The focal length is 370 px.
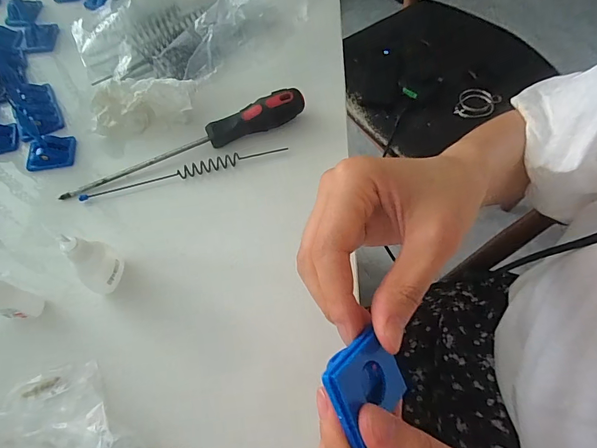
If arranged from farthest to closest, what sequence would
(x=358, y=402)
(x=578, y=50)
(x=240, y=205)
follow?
(x=578, y=50)
(x=240, y=205)
(x=358, y=402)

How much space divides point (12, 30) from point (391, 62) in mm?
706

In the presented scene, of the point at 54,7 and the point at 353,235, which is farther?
the point at 54,7

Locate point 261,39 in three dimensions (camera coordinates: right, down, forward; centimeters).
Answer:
(-4.0, -19.2, 38.4)

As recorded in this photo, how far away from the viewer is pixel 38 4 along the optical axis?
43.8 cm

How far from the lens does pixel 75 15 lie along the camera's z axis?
43.6 cm

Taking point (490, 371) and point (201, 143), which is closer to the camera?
point (201, 143)

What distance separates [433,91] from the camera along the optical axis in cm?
80.3

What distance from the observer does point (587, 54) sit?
1.26 metres

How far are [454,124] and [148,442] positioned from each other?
77.7cm

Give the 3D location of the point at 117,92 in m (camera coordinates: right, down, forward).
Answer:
(-0.173, -0.126, 0.338)

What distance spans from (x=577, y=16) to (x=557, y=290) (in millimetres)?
1555

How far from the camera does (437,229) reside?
0.18 m

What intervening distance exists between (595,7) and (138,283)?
1.77 m

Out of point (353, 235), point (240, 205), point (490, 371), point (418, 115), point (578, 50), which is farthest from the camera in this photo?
point (578, 50)

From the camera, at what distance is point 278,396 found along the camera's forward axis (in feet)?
0.85

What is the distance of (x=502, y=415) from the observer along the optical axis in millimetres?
364

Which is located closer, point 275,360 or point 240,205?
point 275,360

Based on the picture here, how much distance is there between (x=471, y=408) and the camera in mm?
376

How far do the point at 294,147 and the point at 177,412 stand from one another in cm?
24.1

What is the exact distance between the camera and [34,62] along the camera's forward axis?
40.5cm

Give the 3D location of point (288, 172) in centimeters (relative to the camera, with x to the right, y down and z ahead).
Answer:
(-1.0, -4.8, 34.6)

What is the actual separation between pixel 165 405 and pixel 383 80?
77.3cm
